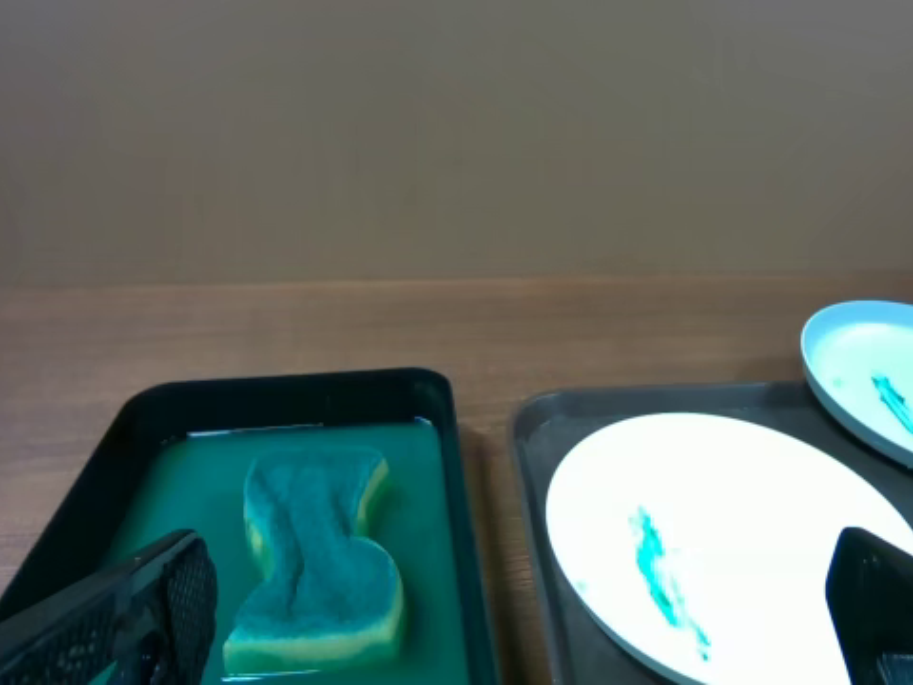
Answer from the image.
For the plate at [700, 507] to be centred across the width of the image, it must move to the left.
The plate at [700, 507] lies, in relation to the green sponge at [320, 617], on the right side of it in the image.
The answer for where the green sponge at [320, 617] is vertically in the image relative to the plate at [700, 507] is down.
